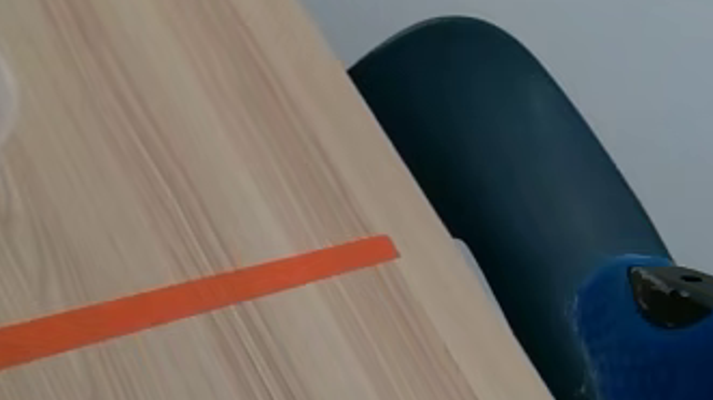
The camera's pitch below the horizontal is 37°.
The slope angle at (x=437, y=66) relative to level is 65°.
